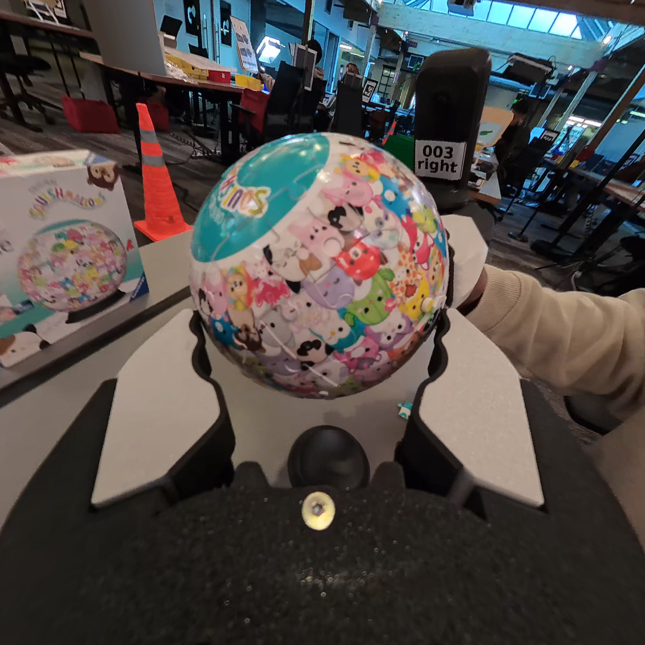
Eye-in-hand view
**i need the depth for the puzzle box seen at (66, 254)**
Its depth is about 31.7 centimetres.

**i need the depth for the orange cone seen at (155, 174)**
Its depth is about 161.0 centimetres.

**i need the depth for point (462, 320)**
Its depth is about 10.9 centimetres.

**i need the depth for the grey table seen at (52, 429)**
Its depth is about 27.4 centimetres.

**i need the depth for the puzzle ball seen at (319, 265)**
Its depth is about 8.6 centimetres.

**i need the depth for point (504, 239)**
Its depth is about 329.1 centimetres.

